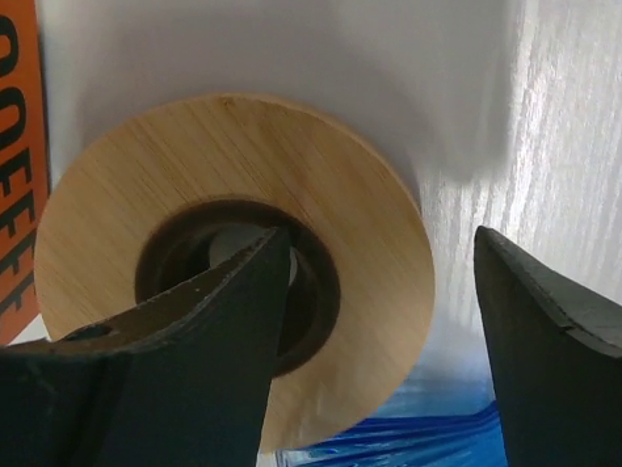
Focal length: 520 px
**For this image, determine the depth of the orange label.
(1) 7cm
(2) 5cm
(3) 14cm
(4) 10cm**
(3)

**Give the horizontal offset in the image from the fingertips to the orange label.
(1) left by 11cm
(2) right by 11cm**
(1)

